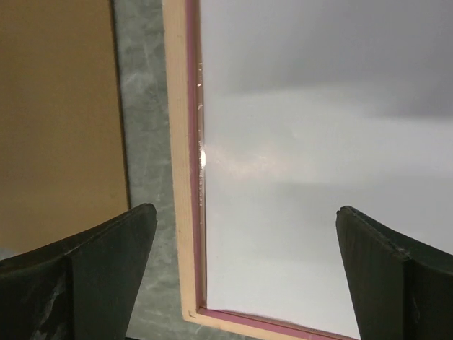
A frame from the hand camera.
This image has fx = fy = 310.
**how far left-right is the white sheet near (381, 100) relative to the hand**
0.085 m right.

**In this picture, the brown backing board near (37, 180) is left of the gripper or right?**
Left.

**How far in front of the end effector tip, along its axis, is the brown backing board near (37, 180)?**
0.103 m.

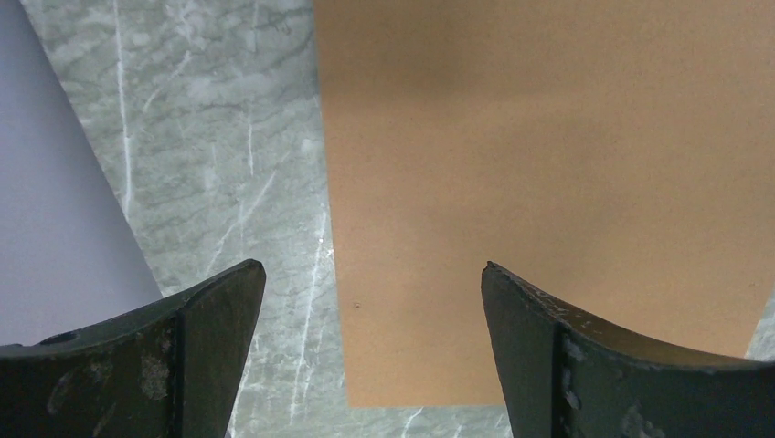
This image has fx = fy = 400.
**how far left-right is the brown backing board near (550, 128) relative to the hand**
0.103 m right.

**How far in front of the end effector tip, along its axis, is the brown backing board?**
0.112 m.

